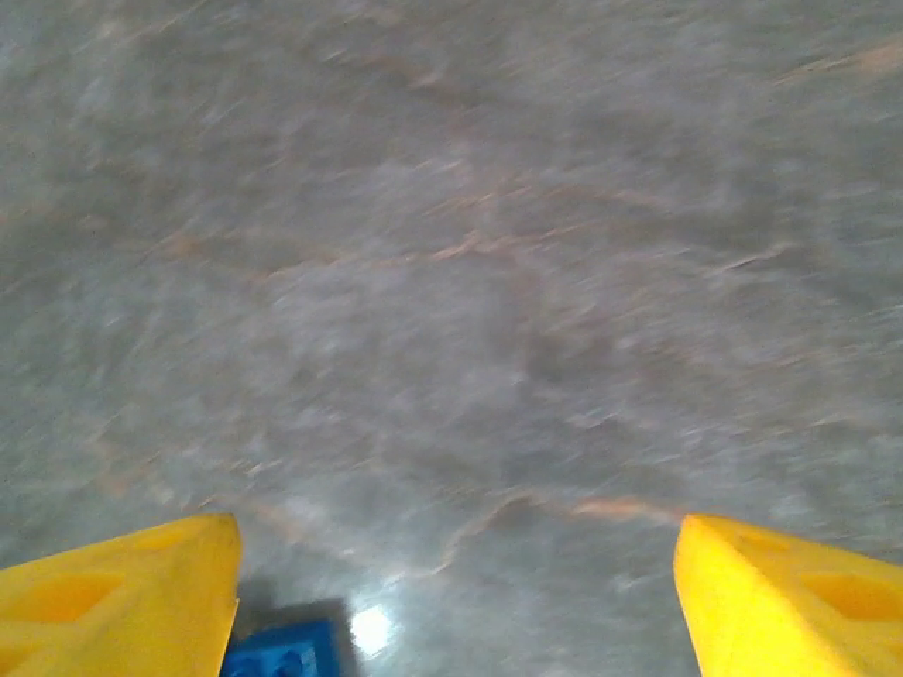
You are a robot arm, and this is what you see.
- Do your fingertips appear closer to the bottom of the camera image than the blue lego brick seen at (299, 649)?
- no
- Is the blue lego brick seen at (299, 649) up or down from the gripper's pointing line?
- down
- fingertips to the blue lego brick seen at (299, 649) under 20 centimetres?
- yes
